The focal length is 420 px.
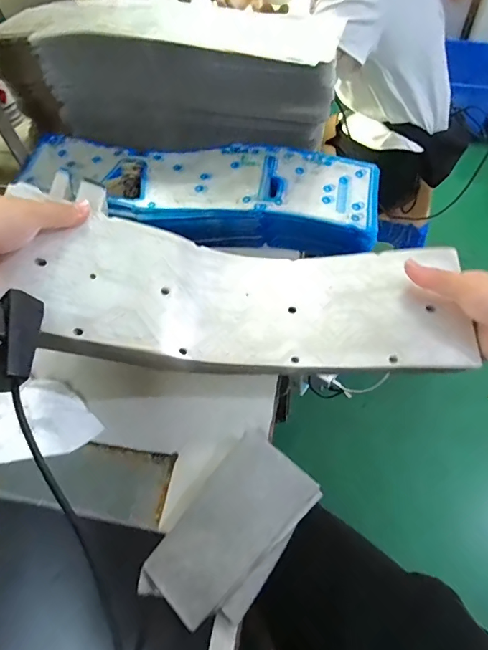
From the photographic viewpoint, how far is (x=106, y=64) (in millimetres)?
522

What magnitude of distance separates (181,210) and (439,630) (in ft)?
1.99

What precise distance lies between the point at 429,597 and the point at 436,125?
2.923 ft

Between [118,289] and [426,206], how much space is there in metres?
0.99

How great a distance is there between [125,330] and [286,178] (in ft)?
0.92

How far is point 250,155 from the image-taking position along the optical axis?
1.710 feet

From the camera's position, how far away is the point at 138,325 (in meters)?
0.36

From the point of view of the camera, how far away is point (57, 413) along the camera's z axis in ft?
1.33

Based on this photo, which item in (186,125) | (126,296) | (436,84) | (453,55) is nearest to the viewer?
(126,296)

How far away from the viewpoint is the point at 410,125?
895 millimetres

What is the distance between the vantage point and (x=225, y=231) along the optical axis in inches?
19.97

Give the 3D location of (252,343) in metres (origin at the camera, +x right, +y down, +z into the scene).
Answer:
(0.008, 0.017, 0.388)

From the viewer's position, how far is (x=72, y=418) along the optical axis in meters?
0.41

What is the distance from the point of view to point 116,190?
50.0 centimetres

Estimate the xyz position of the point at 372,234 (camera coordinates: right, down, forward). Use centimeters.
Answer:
(15.1, -10.6, 48.7)

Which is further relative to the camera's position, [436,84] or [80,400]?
[436,84]

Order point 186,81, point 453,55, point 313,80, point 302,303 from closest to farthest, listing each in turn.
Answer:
point 302,303
point 313,80
point 186,81
point 453,55

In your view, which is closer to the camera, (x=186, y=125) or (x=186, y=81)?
(x=186, y=81)

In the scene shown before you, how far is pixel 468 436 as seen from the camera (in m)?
1.27

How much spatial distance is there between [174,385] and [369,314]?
0.664 feet

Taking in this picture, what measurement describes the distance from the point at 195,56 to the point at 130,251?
0.28 m

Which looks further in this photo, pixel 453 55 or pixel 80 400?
pixel 453 55

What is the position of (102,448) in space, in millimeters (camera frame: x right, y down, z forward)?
(-135, 118, 400)
